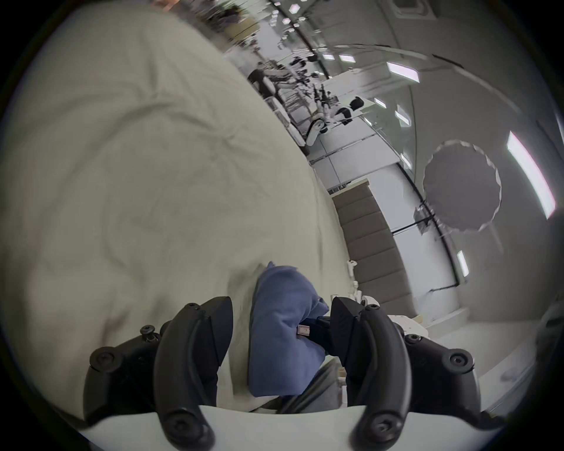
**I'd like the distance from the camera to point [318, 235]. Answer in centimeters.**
Looks like 57.9 centimeters.

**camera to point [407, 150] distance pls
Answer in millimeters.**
Around 6838 millimeters.

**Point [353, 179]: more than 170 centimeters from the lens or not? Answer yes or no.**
yes

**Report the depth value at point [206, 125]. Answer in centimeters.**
Estimated at 23.4 centimeters.

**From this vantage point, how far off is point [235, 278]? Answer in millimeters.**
183 millimeters or so.

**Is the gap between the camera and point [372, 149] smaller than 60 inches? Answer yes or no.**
no

